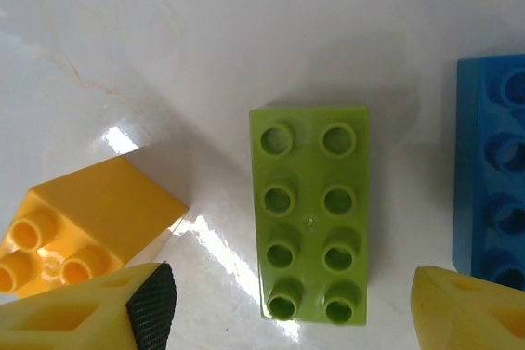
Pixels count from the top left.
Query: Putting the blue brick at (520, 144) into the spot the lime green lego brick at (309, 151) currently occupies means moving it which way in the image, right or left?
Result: left
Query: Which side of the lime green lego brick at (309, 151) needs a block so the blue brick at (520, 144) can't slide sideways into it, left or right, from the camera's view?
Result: right
